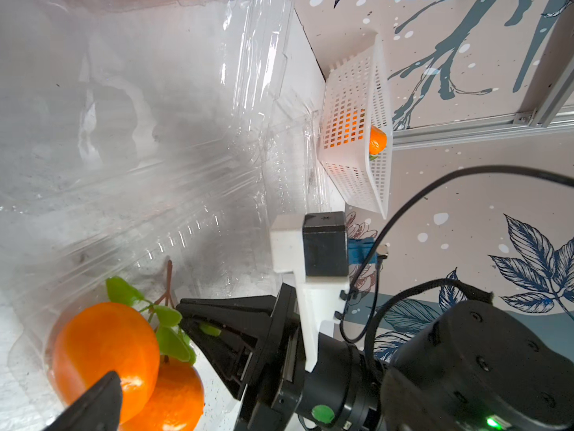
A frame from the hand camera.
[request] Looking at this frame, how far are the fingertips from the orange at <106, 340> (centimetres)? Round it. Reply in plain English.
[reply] 9cm away.
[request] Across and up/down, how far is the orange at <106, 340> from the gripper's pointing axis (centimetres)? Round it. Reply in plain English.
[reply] It's 7cm to the left and 2cm down.
